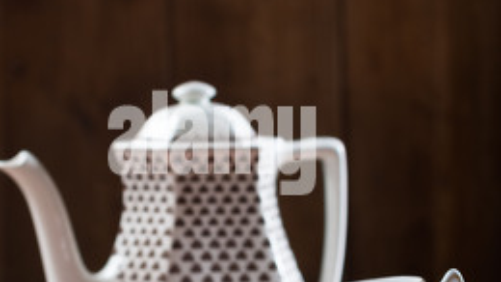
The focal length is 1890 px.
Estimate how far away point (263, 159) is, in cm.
114.3
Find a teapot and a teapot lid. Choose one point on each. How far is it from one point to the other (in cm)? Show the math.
Teapot: pixel (185, 263), depth ≈ 112.8 cm
Teapot lid: pixel (195, 118), depth ≈ 114.5 cm
Gap in the image plane ≈ 8.7 cm
Depth gap = 114.5 - 112.8 = 1.7 cm
Straight-line distance = sqrt(gap in the image plane^2 + depth gap^2) = sqrt(8.7^2 + 1.7^2) = 8.9 cm
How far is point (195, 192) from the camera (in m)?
1.136
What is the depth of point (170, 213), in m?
1.137
